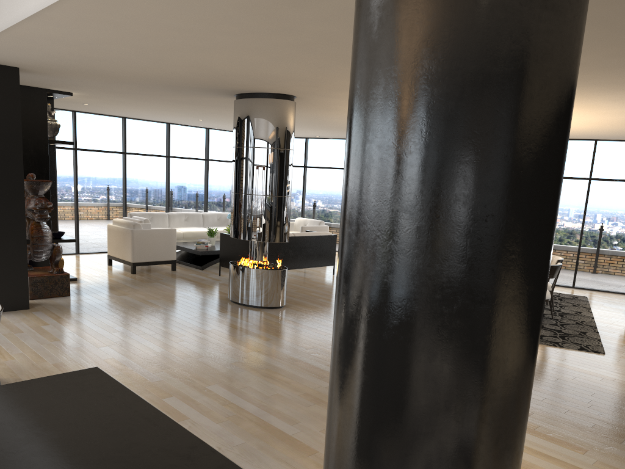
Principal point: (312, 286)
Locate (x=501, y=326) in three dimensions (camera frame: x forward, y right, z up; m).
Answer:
(2.09, 0.73, -0.16)

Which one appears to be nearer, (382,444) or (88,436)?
(88,436)

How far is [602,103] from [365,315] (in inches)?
209

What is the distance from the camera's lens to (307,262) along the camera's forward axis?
958cm

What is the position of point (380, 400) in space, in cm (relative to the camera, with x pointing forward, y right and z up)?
(218, 28, -46)

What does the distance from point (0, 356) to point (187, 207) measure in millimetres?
7805

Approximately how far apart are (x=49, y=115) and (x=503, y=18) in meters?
7.67

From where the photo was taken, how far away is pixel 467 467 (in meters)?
2.19

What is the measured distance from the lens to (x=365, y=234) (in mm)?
2115

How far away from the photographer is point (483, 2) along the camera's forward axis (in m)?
1.84

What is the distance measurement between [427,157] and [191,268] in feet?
27.4

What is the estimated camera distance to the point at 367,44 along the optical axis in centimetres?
202

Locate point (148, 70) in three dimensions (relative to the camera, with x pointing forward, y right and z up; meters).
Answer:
(5.64, -1.72, 2.26)

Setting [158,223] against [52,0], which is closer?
[52,0]

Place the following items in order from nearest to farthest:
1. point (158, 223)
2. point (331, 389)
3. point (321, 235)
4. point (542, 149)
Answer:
1. point (542, 149)
2. point (331, 389)
3. point (321, 235)
4. point (158, 223)

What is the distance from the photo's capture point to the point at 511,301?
81.9 inches

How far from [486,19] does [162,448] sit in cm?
171

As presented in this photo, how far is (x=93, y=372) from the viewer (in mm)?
1725

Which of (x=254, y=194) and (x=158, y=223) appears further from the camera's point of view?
(x=158, y=223)

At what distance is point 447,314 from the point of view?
2.06 metres

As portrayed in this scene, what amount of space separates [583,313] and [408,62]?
7.18 meters

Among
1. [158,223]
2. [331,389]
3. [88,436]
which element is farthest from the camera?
[158,223]

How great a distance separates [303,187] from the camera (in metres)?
13.5
